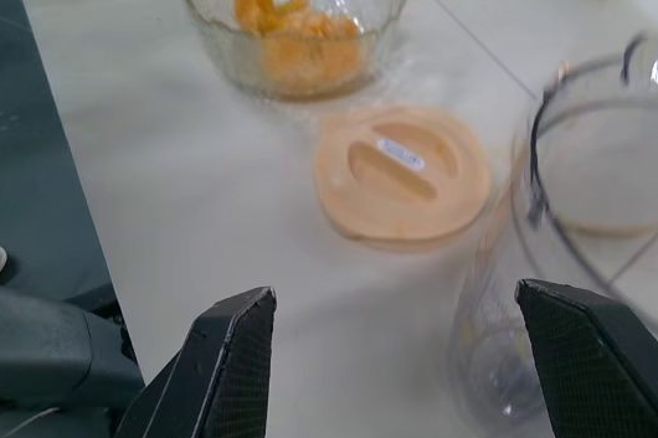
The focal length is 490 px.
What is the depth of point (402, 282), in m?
0.323
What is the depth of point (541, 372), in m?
0.093
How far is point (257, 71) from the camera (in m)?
0.371
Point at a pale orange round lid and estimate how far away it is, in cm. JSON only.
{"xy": [401, 171], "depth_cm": 33.7}
